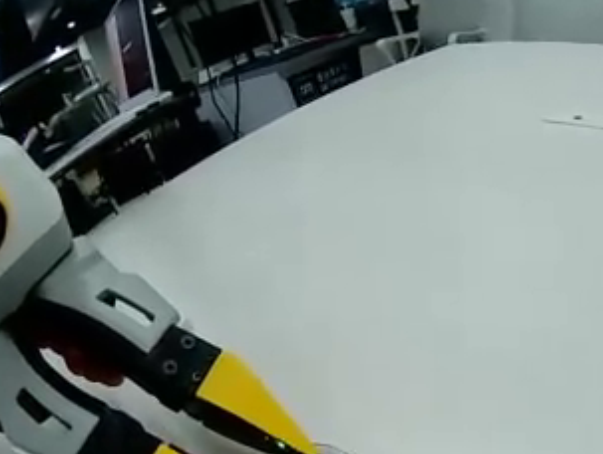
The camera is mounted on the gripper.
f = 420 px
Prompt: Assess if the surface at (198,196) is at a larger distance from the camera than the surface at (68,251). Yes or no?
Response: yes

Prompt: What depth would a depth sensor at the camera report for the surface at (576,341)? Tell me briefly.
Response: Maybe 6.0 inches.

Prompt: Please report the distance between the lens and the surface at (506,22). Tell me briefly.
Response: That's 72.0 inches.

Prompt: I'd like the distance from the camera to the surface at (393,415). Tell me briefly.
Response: I'd say 6.2 inches.

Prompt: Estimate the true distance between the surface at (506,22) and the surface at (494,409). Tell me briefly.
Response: 89.1 inches or so.

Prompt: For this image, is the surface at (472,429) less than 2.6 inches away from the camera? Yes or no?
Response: no

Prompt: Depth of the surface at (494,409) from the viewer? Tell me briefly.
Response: Estimated at 5.6 inches.

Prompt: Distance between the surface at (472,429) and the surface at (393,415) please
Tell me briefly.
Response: Roughly 1.4 inches.

